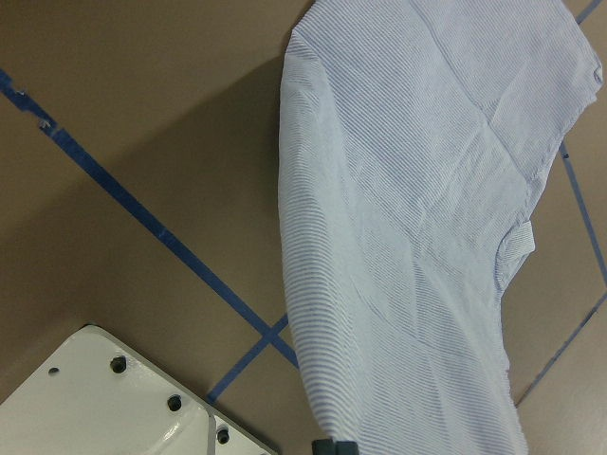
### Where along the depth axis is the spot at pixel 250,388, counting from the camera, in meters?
0.40

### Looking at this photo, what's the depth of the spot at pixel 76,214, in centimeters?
30

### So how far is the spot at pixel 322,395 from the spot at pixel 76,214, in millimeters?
220

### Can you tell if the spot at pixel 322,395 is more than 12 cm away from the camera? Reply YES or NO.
YES

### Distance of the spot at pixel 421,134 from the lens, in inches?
16

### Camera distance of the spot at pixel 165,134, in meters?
0.32

